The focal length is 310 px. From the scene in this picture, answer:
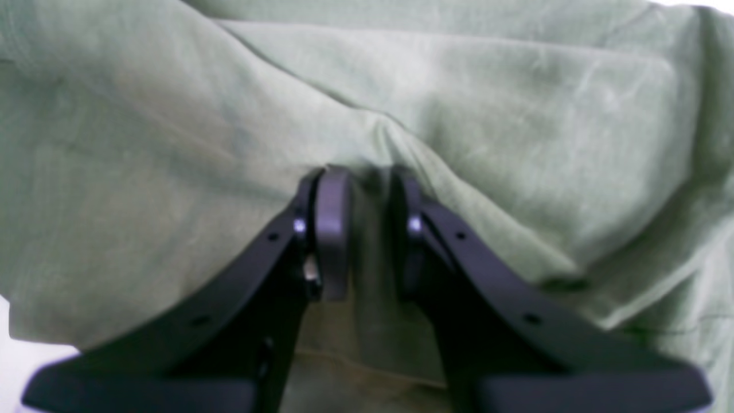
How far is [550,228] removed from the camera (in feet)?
0.361

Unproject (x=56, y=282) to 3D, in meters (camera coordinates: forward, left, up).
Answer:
(0.117, 0.117, -0.028)

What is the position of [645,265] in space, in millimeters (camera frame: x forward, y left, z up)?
(103, -93, -19)

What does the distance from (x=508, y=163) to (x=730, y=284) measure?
84 mm

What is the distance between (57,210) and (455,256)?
14.8 cm

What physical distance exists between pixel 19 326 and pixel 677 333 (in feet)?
0.761

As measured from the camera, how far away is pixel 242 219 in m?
0.117

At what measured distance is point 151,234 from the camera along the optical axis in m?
0.118

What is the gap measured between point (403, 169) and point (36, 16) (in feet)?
0.493

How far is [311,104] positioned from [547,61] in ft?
0.276

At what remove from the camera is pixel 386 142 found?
111 millimetres

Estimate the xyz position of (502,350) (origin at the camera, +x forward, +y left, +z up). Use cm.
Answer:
(5.8, -2.5, -2.7)

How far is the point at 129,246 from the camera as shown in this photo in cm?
11.8

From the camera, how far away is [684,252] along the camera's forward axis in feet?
0.328

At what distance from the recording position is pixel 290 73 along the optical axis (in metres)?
0.116

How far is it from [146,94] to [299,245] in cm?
8.7

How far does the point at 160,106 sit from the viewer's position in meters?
0.115

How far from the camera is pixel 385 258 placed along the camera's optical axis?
11.0 cm
